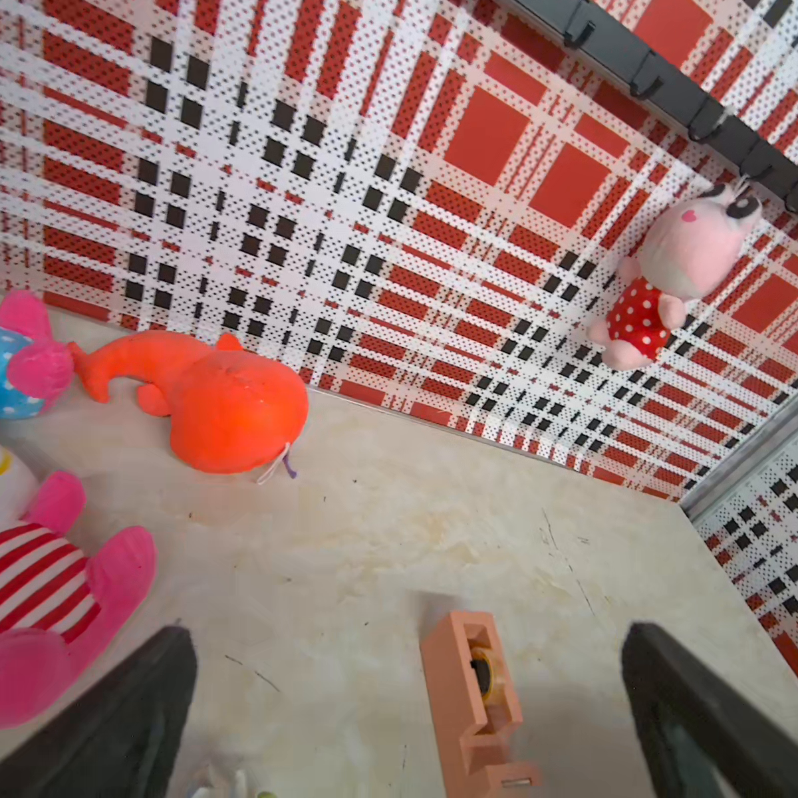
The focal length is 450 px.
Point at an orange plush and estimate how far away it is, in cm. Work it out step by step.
Pixel: (233, 397)
Opposite edges: (110, 343), (290, 445)
Size in pixels = sqrt((290 - 110)^2 + (445 - 343)^2) = 207 px
Actual size ≈ 19.8 cm
Distance = focal length * actual size / size in pixels = 450 * 19.8 / 207 = 43.0 cm
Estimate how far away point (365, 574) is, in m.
0.426
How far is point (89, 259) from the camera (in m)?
0.505
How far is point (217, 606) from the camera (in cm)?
34.7
